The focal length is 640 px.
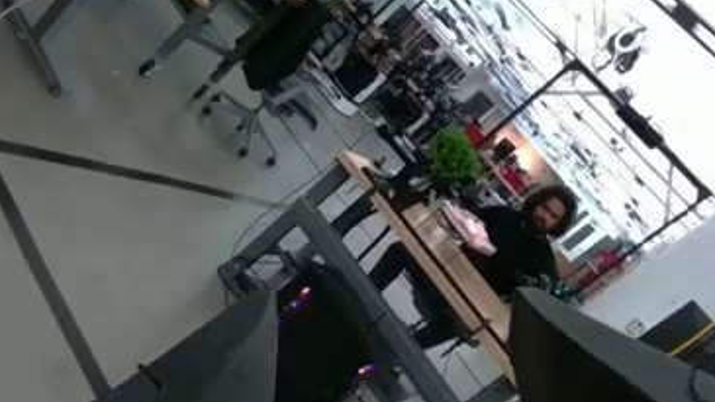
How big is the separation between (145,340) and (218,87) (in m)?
2.660

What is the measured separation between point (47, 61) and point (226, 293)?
136.4 cm

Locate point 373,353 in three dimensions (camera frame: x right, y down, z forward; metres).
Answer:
(0.058, 0.595, 2.454)

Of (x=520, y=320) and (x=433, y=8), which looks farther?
(x=433, y=8)

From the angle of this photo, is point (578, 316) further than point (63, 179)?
No

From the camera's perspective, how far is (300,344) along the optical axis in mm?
2516

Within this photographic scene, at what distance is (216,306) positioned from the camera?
268.9 cm

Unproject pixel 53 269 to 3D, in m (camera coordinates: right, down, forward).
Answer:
(-1.013, 0.229, 2.049)

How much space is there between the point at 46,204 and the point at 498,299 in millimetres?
1891

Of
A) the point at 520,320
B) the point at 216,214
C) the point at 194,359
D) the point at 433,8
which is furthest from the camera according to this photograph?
the point at 433,8

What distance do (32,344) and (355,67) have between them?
10.424 feet

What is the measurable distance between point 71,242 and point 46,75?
1.076 metres

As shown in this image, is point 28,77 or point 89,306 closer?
point 89,306

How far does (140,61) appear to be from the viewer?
13.033ft

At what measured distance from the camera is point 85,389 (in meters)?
1.804

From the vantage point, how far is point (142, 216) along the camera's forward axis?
8.923 feet

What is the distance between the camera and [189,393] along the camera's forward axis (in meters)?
0.067

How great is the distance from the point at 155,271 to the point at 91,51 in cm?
163.6

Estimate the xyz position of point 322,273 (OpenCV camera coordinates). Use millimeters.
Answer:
(-149, 299, 2597)

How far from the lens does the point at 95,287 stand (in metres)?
2.154

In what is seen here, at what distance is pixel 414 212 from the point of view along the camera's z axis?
9.298 feet

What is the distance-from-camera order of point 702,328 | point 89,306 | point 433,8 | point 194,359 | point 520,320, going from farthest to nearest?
point 433,8 > point 702,328 > point 89,306 > point 520,320 > point 194,359

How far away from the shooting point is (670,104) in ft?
11.666
